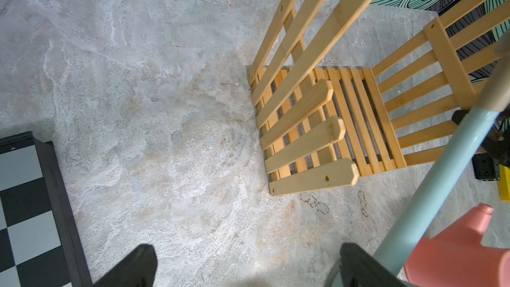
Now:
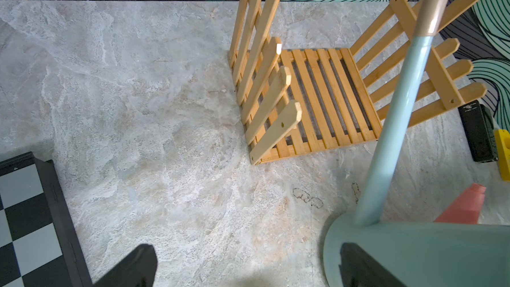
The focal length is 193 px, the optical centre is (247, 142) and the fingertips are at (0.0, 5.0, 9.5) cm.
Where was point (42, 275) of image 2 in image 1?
[38, 266]
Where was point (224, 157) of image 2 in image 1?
[233, 153]
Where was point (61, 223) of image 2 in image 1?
[60, 211]
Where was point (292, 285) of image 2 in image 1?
out of view
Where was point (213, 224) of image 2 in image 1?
[218, 223]
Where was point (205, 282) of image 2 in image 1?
[207, 281]
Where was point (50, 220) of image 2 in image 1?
[49, 207]
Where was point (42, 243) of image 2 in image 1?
[39, 231]
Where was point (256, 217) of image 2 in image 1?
[262, 218]
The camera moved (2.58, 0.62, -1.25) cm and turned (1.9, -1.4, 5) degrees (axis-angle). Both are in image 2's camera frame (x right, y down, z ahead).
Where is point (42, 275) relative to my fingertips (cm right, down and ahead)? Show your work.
In image 1: (38, 266)
Lens distortion: small
Corrected for the turn = (38, 266) rotated by (-1.9, 1.4, -5) degrees = (55, 290)
Shift in y = 290 - 275 = 15 px
Pixels from centre = 290 - 142 = 148 px
Depth = (focal length * move down - pixels from centre * move ahead) / shift = (193 * 0.62 - 148 * (-1.25)) / 15 = (119.66 - (-185)) / 15 = 304.66 / 15 = 20.3 cm
Right of the camera ~ -21.8 cm
Down from the camera ~ 13.2 cm
From the fingertips = (right, down, depth) - fingertips = (-21.8, 13.2, 20.3) - (0.0, 5.0, 9.5) = (-21.8, 8.2, 10.8) cm
Between the fingers? no
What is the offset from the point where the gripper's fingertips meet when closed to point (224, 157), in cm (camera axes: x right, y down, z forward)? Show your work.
In image 1: (233, 153)
Lens distortion: small
Corrected for the turn = (233, 153) rotated by (-1.9, 1.4, -5) degrees = (239, 160)
Shift in x = 239 - 224 = 15 px
Pixels from centre = 239 - 247 = -8 px
Depth = (focal length * move right - pixels from centre * move ahead) / shift = (193 * 2.58 - (-8) * (-1.25)) / 15 = (497.94 - 10) / 15 = 487.94 / 15 = 32.5 cm
Right of the camera ~ -3.9 cm
Down from the camera ~ 2.2 cm
From the fingertips = (right, down, depth) - fingertips = (-3.9, 2.2, 32.5) - (0.0, 5.0, 9.5) = (-3.9, -2.8, 23.0) cm
Between the fingers? no
